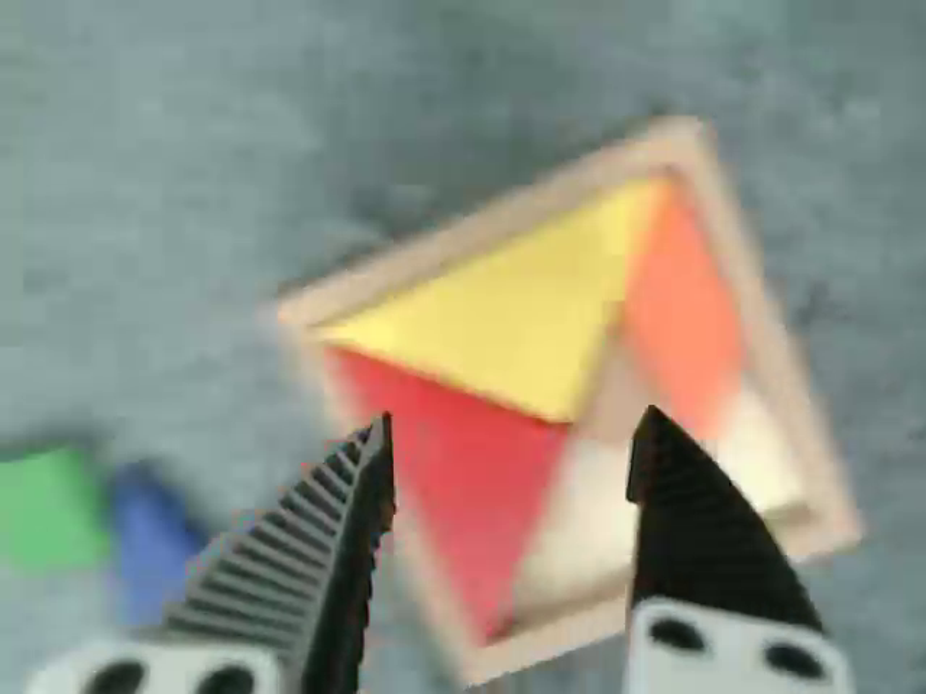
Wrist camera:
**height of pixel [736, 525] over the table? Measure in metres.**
It's 0.083 meters up.

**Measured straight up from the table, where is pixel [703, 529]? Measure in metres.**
It's 0.085 meters up.

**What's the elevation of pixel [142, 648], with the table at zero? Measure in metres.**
Its height is 0.108 meters.

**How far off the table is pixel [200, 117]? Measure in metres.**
It's 0.000 meters up.

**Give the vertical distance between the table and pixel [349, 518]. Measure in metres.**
It's 0.082 meters up.

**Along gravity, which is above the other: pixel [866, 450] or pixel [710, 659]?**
It's pixel [710, 659].

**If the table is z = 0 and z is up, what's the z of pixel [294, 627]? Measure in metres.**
It's 0.102 meters up.

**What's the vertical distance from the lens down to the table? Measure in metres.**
It's 0.174 meters up.

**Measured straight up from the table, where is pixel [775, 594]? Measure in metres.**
Its height is 0.096 meters.

